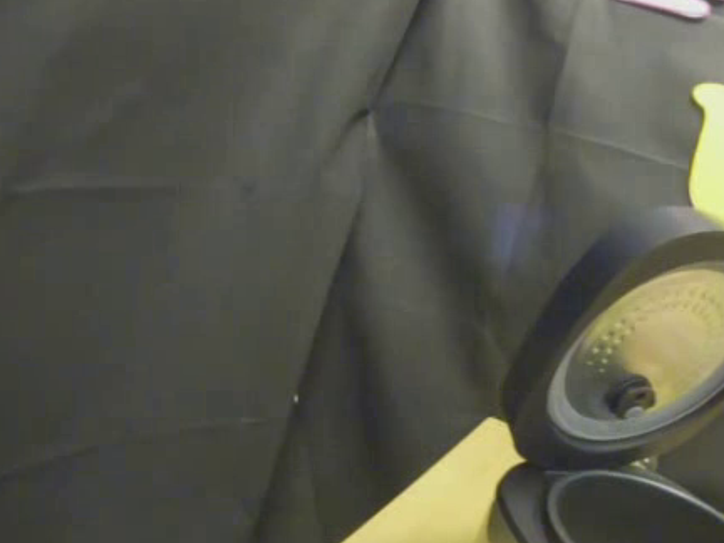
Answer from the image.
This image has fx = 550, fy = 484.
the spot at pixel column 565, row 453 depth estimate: 44.2cm
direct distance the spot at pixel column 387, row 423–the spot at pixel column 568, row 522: 70.9cm
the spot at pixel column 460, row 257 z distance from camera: 104.5cm
